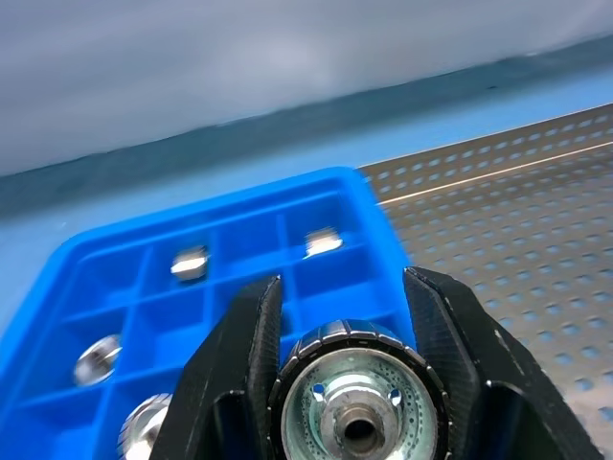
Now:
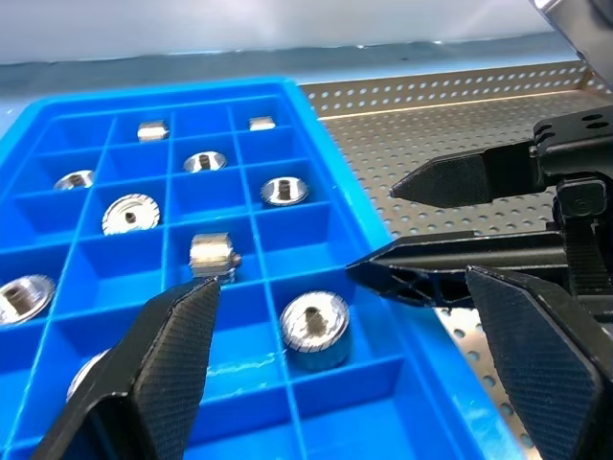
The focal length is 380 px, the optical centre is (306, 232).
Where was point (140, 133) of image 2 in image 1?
[175, 269]
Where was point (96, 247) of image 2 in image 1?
out of view
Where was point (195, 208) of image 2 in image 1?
hidden
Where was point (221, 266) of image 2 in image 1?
out of view
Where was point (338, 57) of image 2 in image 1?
[410, 99]
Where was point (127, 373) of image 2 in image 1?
on the gripper
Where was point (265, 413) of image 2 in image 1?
out of view
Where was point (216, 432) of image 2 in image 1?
out of view
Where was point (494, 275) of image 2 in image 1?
on the gripper
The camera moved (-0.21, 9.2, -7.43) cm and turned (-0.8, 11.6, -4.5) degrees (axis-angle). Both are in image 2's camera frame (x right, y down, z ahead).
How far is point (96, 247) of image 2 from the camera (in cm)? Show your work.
Same point in image 1: out of view, so can't triangulate
Depth by eye ≈ 21.0 cm
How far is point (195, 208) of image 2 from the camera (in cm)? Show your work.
Same point in image 1: hidden, so can't triangulate
Depth by eye ≈ 26.6 cm
